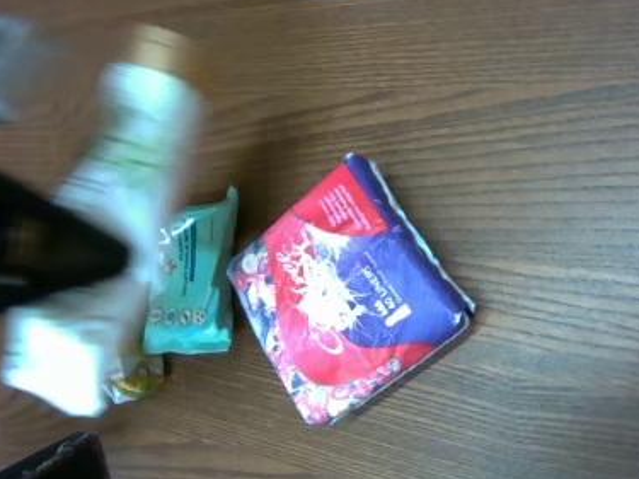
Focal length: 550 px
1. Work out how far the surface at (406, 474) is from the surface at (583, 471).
4.4in
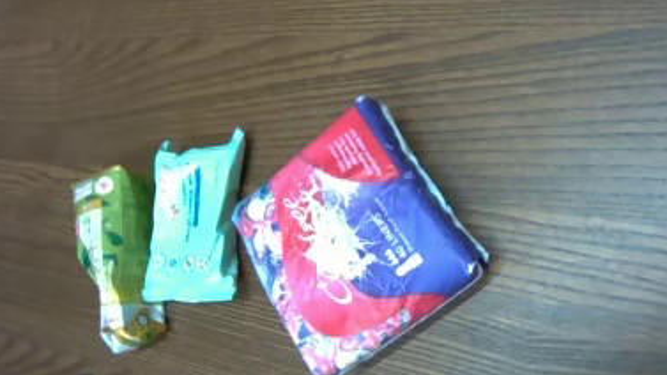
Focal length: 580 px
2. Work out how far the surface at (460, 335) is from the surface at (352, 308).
3.0in
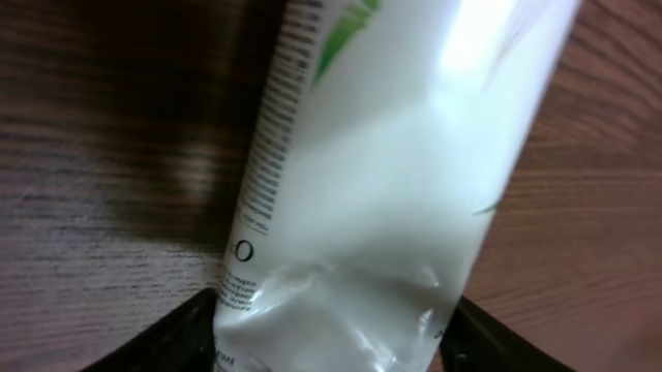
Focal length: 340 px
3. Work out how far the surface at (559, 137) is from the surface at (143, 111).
6.5in
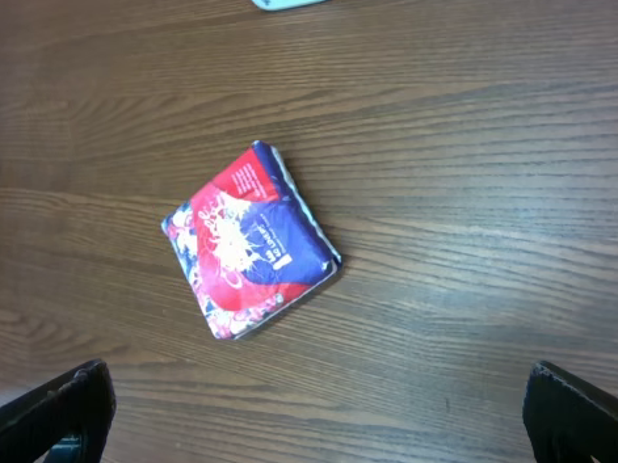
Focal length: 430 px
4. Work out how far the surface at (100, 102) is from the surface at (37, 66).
6.0in
